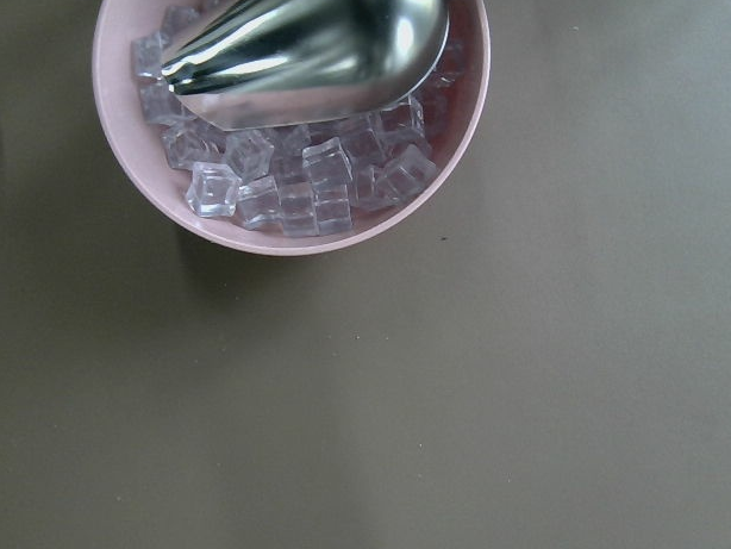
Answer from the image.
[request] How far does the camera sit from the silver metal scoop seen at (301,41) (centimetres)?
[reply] 25.7 centimetres
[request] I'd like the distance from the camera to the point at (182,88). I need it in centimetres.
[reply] 28.1 centimetres
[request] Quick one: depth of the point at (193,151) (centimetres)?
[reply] 30.7 centimetres
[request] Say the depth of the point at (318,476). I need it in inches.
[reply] 13.8 inches
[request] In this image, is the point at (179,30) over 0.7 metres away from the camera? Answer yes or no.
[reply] no
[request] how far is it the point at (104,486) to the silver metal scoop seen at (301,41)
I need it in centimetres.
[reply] 30.2 centimetres
